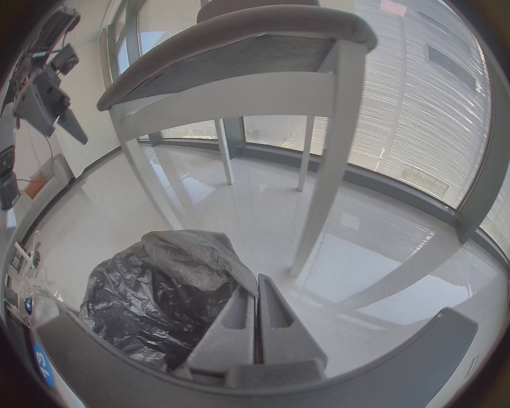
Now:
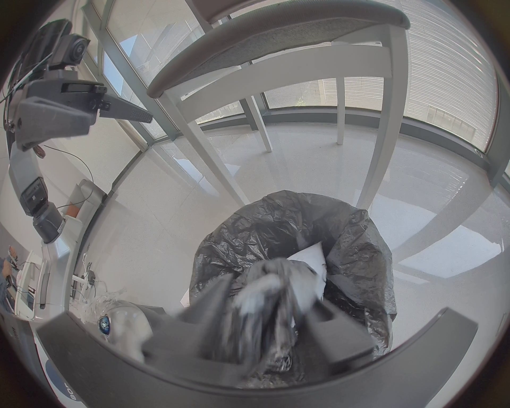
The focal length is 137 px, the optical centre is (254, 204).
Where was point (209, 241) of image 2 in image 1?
[104, 267]
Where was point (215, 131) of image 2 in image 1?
[195, 150]
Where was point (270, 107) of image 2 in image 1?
[247, 140]
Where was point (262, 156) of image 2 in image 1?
[222, 187]
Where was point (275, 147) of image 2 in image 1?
[237, 180]
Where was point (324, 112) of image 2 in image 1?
[296, 156]
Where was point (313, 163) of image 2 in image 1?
[267, 205]
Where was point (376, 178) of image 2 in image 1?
[310, 239]
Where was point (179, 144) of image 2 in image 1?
[157, 151]
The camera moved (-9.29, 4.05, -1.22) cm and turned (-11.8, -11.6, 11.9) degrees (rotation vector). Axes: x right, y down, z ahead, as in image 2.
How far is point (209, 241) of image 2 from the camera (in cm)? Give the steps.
Same point in image 1: (104, 267)
Lens distortion: too large to triangulate
Estimated depth ≈ 18.4 cm
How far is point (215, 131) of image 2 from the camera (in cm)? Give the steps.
Same point in image 1: (195, 150)
Lens distortion: too large to triangulate
Estimated depth ≈ 114.2 cm
